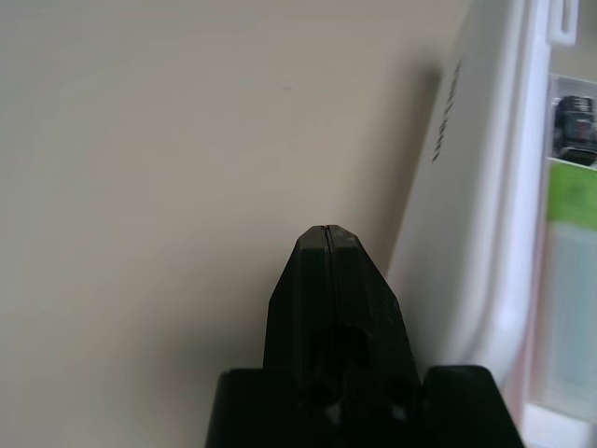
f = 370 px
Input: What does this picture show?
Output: A black gripper points toward a plain beige surface beside a white plastic case-like object, with green, clear and dark items at the right edge.
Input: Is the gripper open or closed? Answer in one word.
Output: Closed
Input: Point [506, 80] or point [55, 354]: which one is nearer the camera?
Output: point [506, 80]
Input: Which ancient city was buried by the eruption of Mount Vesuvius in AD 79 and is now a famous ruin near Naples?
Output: Pompeii
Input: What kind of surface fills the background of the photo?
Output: It is a plain, smooth beige surface.
